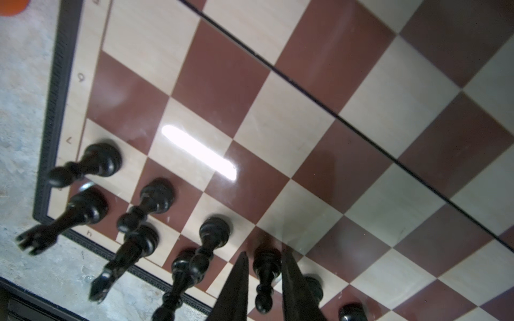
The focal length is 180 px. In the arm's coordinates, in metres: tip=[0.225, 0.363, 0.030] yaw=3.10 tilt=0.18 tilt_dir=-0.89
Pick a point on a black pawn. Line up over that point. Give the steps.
Black pawn: pixel (266, 275)
Spot straight below the gripper: (262, 261)
Gap right in the image ≈ 0.002 m
Gap up in the image ≈ -0.003 m
Image right, in the arm's axes = (cos(yaw), sin(yaw)) = (cos(3.10), sin(3.10)) = (-0.999, 0.042)
Image up, in the arm's axes = (-sin(yaw), cos(yaw)) = (-0.042, -0.999)
Move = gap right × image right + gap up × image up = 0.002 × (-0.999, 0.042) + (-0.003) × (-0.042, -0.999) = (-0.002, 0.003) m
Target = tip + move = (0.225, 0.363) + (-0.002, 0.003) = (0.223, 0.366) m
Distance to move = √((-0.002)² + 0.003²) = 0.004 m
Lined up already (within 0.02 m)? 0.004 < 0.02, so yes
